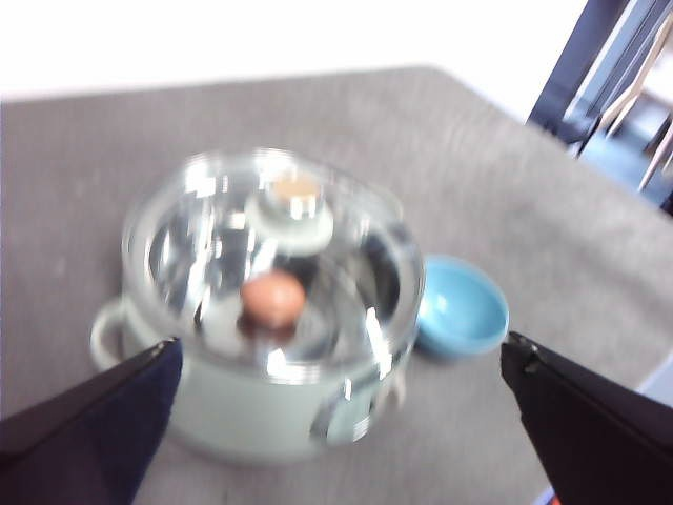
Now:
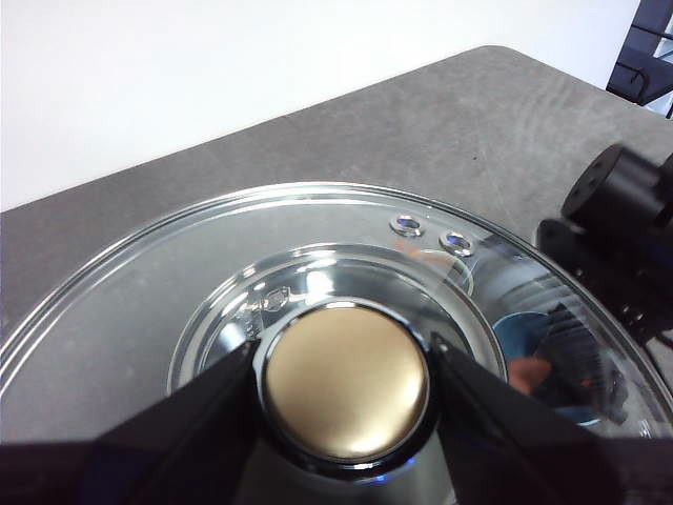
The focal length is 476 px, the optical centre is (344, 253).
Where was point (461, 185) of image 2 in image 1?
[397, 169]
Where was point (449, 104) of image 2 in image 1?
[392, 103]
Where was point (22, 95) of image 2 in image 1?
out of view
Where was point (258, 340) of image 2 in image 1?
moved
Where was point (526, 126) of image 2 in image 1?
[456, 133]
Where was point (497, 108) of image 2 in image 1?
[434, 114]
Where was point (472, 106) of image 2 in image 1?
[412, 109]
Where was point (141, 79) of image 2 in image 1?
out of view
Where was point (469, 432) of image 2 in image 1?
on the gripper
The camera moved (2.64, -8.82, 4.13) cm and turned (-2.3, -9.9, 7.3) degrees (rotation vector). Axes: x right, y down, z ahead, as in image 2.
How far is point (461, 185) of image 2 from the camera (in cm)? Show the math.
In image 1: (397, 169)
Lens distortion: small
With the camera's turn undone = (397, 169) rotated by (2.3, 9.9, -7.3) degrees = (470, 134)
Parallax in y = 134 - 185 = -51 px
Pixels from centre = 134 - 253 = -119 px
Depth = (focal length × move down - pixels from centre × move ahead) / parallax = (476 × (-8.82) - (-119) × 4.13) / (-51) = (-4198.32 - (-491.47)) / (-51) = -3706.85 / (-51) = 72.7 cm
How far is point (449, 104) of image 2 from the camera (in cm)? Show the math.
In image 1: (392, 103)
Lens distortion: small
With the camera's turn undone = (392, 103) rotated by (2.3, 9.9, -7.3) degrees = (457, 66)
Parallax in y = 66 - 104 = -38 px
Pixels from centre = 66 - 253 = -187 px
Depth = (focal length × move down - pixels from centre × move ahead) / parallax = (476 × (-8.82) - (-187) × 4.13) / (-38) = (-4198.32 - (-772.31)) / (-38) = -3426.01 / (-38) = 90.2 cm
